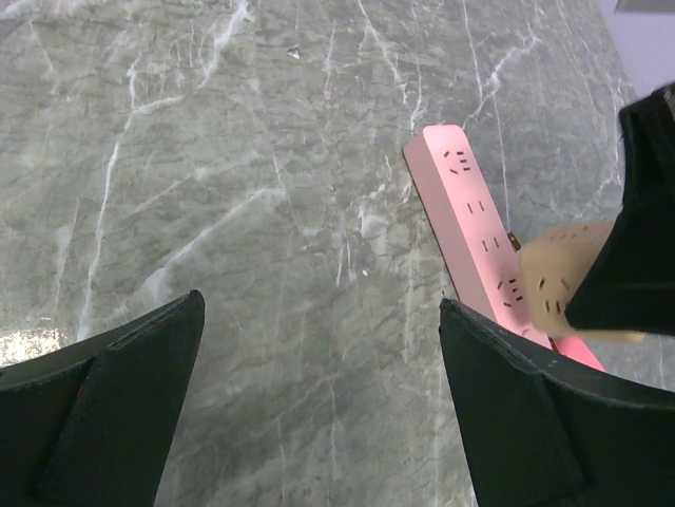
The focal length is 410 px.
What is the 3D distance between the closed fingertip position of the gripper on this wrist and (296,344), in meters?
0.08

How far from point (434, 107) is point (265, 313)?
235 millimetres

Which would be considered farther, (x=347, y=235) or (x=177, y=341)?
(x=347, y=235)

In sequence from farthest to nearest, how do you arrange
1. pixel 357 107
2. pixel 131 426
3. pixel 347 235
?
pixel 357 107
pixel 347 235
pixel 131 426

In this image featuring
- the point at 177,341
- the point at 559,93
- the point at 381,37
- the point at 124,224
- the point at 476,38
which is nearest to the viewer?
the point at 177,341

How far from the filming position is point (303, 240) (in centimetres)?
24.2

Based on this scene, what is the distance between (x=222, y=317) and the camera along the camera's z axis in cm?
20.5

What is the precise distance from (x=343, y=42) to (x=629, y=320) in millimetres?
262

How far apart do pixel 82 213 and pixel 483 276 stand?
0.758 feet

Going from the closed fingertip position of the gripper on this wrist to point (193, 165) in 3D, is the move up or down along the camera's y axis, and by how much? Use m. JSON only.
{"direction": "up", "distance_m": 0.066}

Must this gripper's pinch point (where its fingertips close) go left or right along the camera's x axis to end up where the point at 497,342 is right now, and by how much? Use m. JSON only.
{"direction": "right", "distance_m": 0.045}

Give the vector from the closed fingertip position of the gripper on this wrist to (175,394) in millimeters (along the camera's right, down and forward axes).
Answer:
(-43, 25, -23)

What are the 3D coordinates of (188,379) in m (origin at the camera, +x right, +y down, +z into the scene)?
(-0.049, 0.041, 0.136)

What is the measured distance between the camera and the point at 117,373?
0.304 ft

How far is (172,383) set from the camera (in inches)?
4.84

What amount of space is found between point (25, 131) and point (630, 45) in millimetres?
806

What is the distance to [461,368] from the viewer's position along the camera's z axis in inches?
4.79

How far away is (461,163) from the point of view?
29.7 cm

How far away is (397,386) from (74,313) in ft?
0.56

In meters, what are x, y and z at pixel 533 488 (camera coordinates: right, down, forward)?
(0.038, 0.045, 0.078)

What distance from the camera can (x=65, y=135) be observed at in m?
0.19

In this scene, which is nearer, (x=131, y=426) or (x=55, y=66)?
(x=131, y=426)

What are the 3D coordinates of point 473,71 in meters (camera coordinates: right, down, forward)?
(0.132, -0.178, 0.395)

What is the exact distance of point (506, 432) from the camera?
0.09 meters

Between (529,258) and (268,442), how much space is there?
177 mm

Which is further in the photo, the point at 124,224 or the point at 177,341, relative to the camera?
the point at 124,224

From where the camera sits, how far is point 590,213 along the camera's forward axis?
1.410 feet
